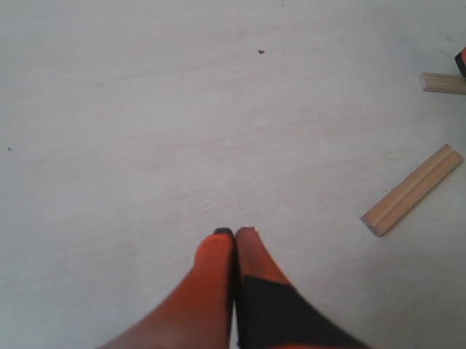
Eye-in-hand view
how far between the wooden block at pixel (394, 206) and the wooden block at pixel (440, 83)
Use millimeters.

about 158 mm

